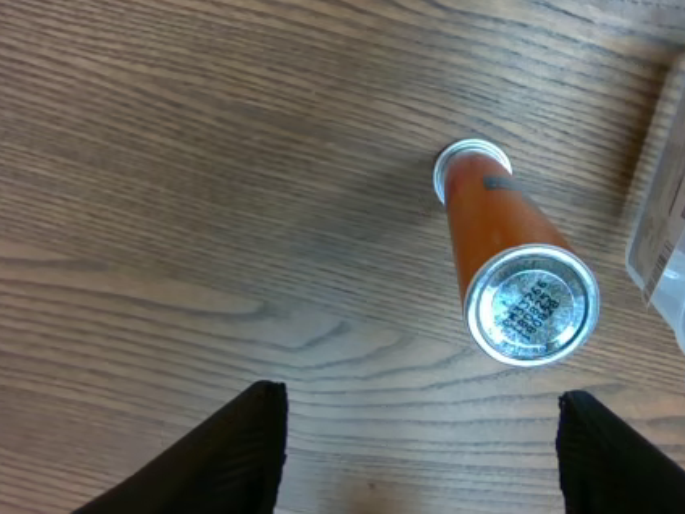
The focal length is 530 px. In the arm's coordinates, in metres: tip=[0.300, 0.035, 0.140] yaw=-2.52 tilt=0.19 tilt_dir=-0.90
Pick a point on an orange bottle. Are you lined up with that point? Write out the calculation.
Orange bottle: pixel (527, 286)
Where the gripper would land: (423, 213)
Offset right in the picture: about 0.023 m
Offset up in the picture: about 0.015 m (measured in the arm's xy plane; from this camera angle, the point appears below the landing spot)
Picture right, in the arm's axes = (cos(yaw), sin(yaw)) = (cos(-2.52), sin(-2.52)) = (-0.813, -0.582)
Picture up, in the arm's axes = (-sin(yaw), cos(yaw)) = (0.582, -0.813)
Move = offset right * picture right + offset up * picture up = 0.023 * (-0.813, -0.582) + 0.015 * (0.582, -0.813) = (-0.010, -0.026) m
New position = tip + move = (0.300, 0.035) + (-0.010, -0.026) = (0.290, 0.009) m
Length of the move = sqrt((-0.010)^2 + (-0.026)^2) = 0.028 m
Lined up (within 0.02 m)? 0.028 >= 0.02, so no
